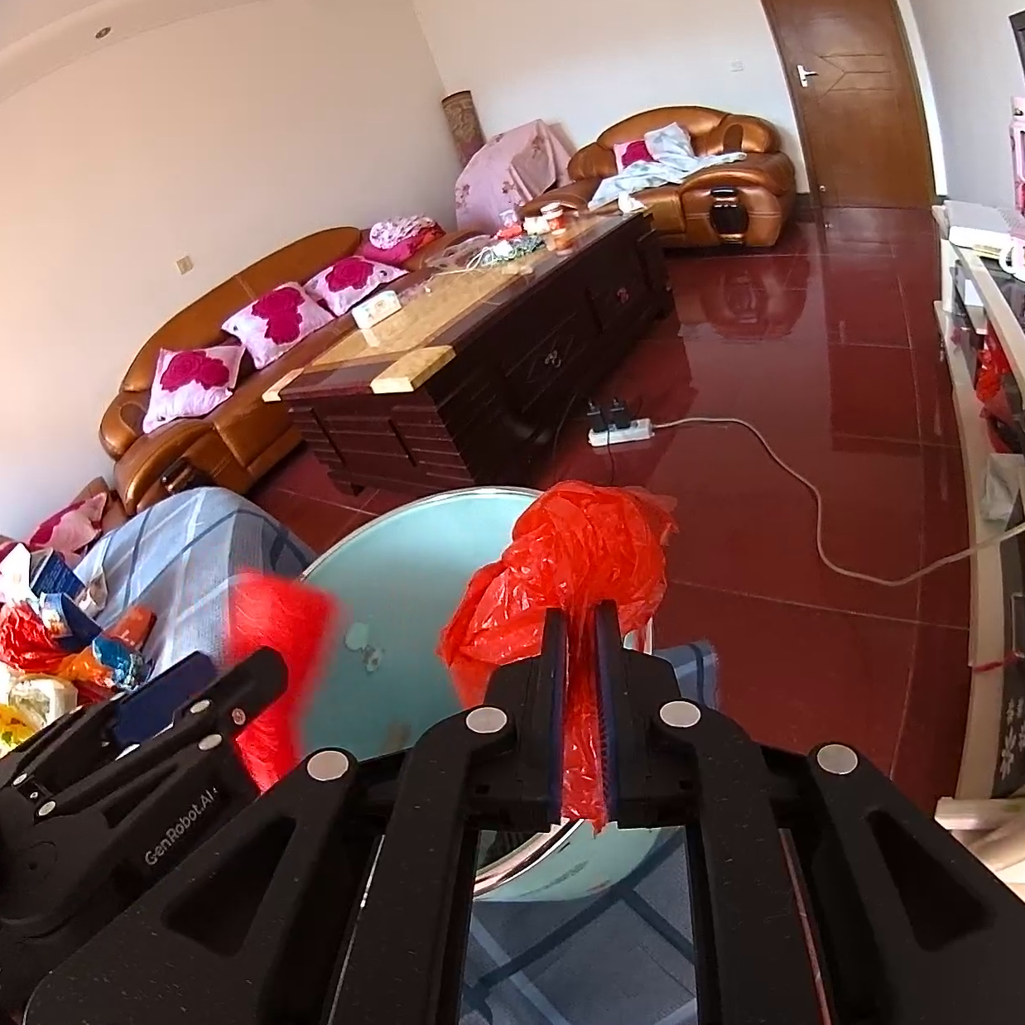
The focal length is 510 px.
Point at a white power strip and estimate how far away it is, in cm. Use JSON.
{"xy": [641, 429], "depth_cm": 131.4}
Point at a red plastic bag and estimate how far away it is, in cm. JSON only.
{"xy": [585, 544], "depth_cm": 12.7}
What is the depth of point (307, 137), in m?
2.48
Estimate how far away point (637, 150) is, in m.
2.46
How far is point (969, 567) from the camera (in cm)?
72.1
